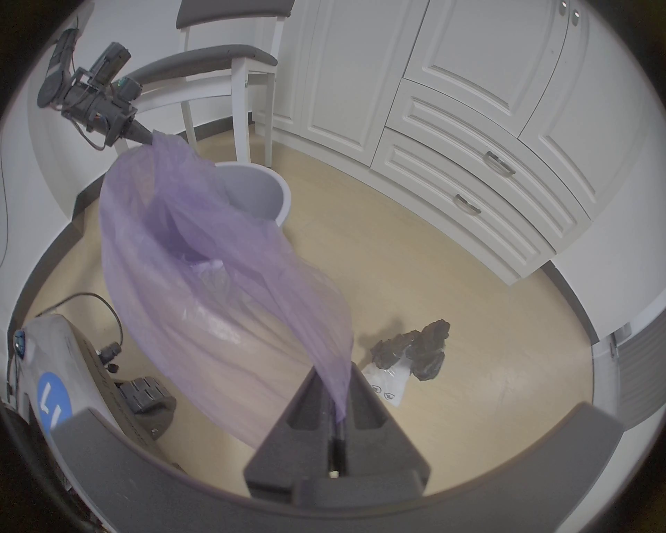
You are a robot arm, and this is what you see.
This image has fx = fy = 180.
**Question:** Does the camera see the spot at (338, 156) from a shorter distance than the spot at (396, 397)? Return a boolean.
**Answer:** false

**Question:** So how far is the spot at (430, 140) from the spot at (338, 156)? Roughly is fine. Answer in a sentence.
**Answer:** They're about 0.41 meters apart.

**Question:** Which sits in front relative to the camera, the spot at (411, 327) or the spot at (290, 106)? Answer in a sentence.
**Answer:** I'd say the spot at (411, 327).

**Question:** Measured from the camera, is the spot at (430, 140) farther than the spot at (395, 412)? Return a boolean.
**Answer:** true

**Question:** please estimate depth for the spot at (354, 196)
Roughly is fine. Tell me briefly.
**Answer:** Around 0.69 meters.

